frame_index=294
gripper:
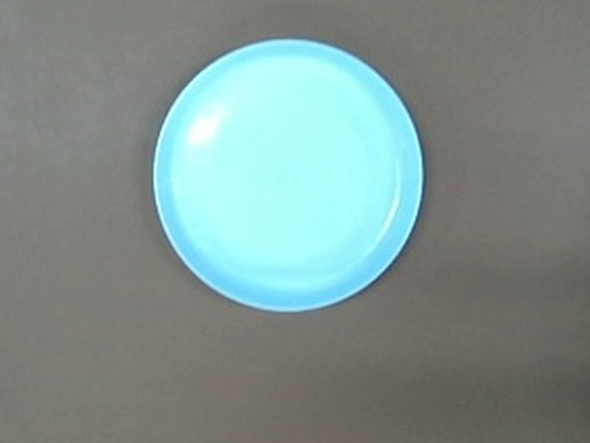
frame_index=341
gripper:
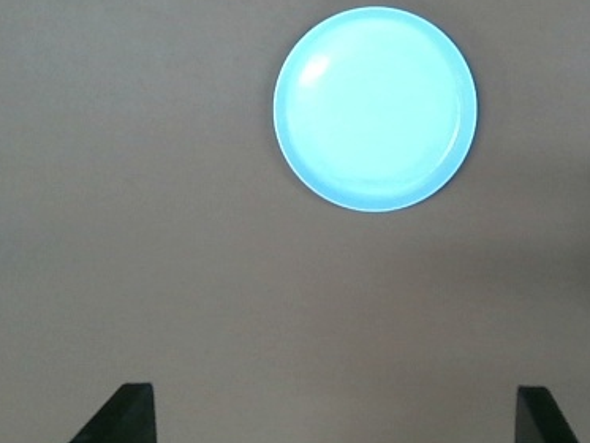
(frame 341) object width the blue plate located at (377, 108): 18.7 cm
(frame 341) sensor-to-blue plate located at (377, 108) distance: 57.5 cm
